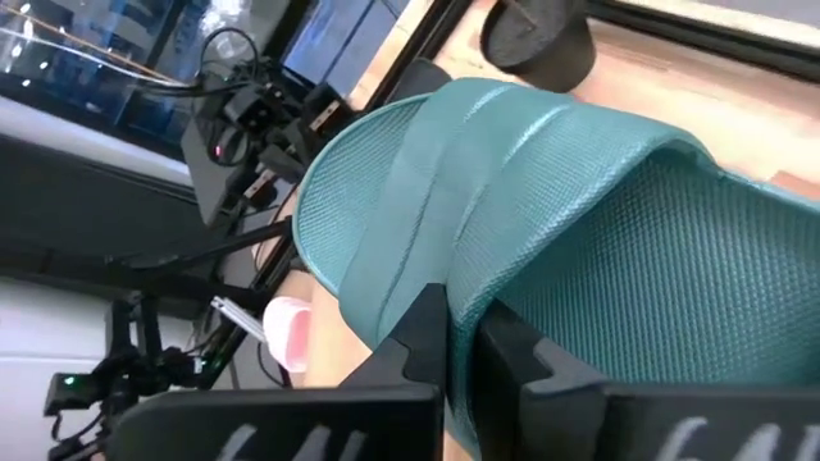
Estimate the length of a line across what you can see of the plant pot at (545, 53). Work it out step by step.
Real size ≈ 12.9 cm
Opposite edges: (481, 46), (593, 46)
Apparent size = 593 - 481 = 112 px
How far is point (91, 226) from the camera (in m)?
2.617
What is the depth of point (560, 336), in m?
0.130
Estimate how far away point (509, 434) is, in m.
0.064
